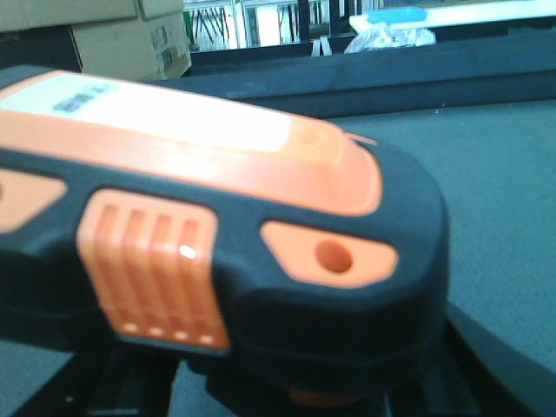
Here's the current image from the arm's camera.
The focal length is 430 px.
> From the camera, how far is the spot at (135, 182)?
A: 2 cm B: 4 cm C: 3 cm D: 7 cm
D
> Q: distance between the spot at (357, 116) and the spot at (416, 313)?
A: 236 cm B: 119 cm C: 60 cm D: 467 cm
C
> Say the depth of the spot at (472, 80).
A: 61 cm B: 28 cm C: 13 cm D: 6 cm
A
> Distance, the spot at (355, 100) to the spot at (265, 201)?
A: 59 cm B: 31 cm
A
> What's the range from the camera to the spot at (351, 111)?
A: 64 cm B: 30 cm
A
> What's the range from the camera to the spot at (265, 201)?
A: 11 cm B: 7 cm
B
> Which of the spot at (416, 313) and the spot at (355, 100) is at the greater distance from the camera?
A: the spot at (416, 313) B: the spot at (355, 100)
B
> the camera and the spot at (357, 116) less than 80 cm apart?
A: Yes B: No
A
